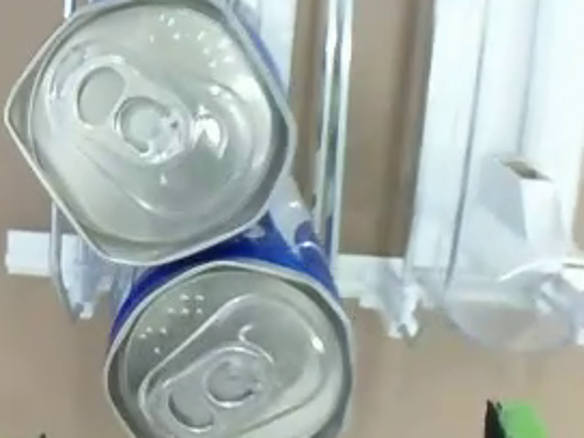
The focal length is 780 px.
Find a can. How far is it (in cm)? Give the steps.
Pixel: (151, 117)
Edge pixels: (97, 1), (208, 245)
Size in the image = sqrt((208 - 97)**2 + (245 - 1)**2) = 268 px
Actual size ~ 4.9 cm
Distance from the camera = focal length * actual size / size in the image = 780 * 4.9 / 268 = 14.3 cm
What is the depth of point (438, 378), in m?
0.31
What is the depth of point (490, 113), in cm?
27.6
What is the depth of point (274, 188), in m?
0.14
